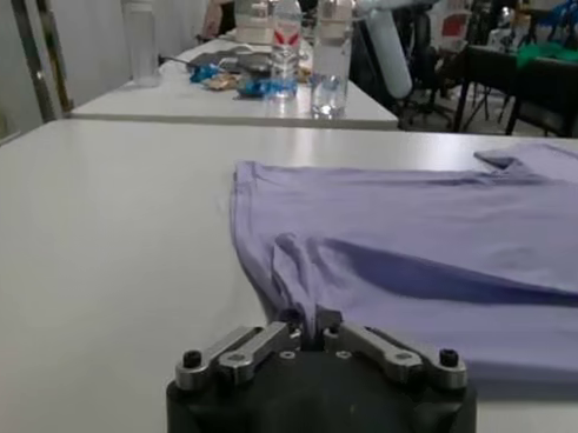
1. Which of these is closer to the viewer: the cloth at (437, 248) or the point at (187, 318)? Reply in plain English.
The point at (187, 318) is nearer.
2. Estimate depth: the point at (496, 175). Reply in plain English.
The depth is 46.2 cm.
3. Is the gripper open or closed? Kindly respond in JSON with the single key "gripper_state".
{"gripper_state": "closed"}
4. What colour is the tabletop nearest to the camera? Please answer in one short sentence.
The tabletop is white.
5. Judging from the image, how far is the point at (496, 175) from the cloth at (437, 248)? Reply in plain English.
Somewhere around 20.8 cm.
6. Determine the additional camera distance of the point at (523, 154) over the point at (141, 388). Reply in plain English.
Just about 35.1 cm.
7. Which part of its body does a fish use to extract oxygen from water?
Its gills
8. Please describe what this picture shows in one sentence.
A black and silver robotic gripper holds the edge of a piece of purple fabric lying on a white table, with bottles and other items on another table in a cluttered room behind it.
